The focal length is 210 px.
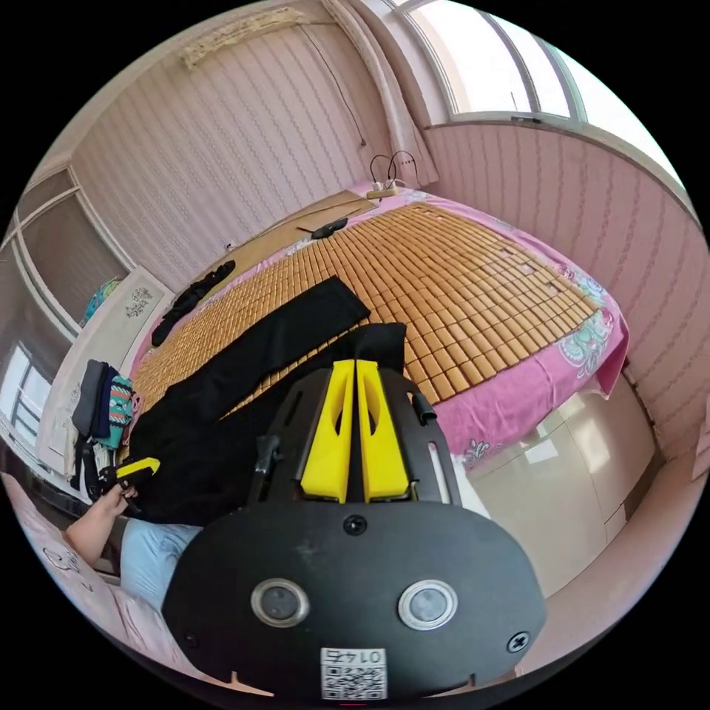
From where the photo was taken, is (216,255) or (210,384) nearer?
(210,384)

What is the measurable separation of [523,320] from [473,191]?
155.0 centimetres

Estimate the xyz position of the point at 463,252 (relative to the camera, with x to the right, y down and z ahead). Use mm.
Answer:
(305, -315, 504)

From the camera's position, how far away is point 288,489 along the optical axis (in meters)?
0.055

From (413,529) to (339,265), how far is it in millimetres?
739

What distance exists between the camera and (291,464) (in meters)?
0.063

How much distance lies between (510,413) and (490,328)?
0.165 meters

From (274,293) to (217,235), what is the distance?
1.636 m

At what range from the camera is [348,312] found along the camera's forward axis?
0.503 m

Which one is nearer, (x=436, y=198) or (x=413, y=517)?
(x=413, y=517)

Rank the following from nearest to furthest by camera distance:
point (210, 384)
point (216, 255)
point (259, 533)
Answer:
1. point (259, 533)
2. point (210, 384)
3. point (216, 255)

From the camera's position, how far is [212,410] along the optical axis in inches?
18.22

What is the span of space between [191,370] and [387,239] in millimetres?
893

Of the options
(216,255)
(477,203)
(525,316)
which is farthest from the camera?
(216,255)

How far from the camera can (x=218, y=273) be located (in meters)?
1.191

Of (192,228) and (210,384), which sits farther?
(192,228)

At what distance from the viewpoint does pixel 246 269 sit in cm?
106.5

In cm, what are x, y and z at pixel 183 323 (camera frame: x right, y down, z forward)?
(-110.4, -24.3, 102.3)

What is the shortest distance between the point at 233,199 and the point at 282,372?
198.7 centimetres

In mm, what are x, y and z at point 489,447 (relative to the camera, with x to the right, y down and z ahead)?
(214, 137, 279)

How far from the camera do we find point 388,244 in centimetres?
65.0

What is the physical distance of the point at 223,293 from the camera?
998 millimetres

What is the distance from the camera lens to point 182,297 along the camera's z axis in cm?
115.4
